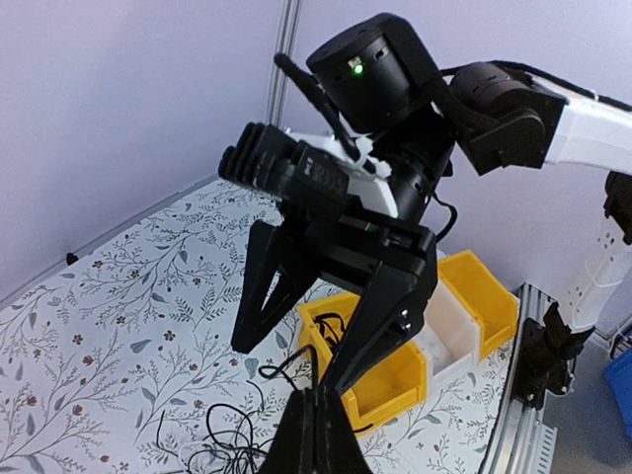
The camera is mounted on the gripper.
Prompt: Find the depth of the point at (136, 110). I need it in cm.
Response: 49.2

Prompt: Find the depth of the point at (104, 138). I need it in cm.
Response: 46.4

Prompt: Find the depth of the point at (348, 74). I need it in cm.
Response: 18.1

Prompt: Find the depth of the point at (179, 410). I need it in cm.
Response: 35.9

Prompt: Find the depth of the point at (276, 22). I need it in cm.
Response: 65.2

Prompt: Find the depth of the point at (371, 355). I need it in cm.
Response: 17.3

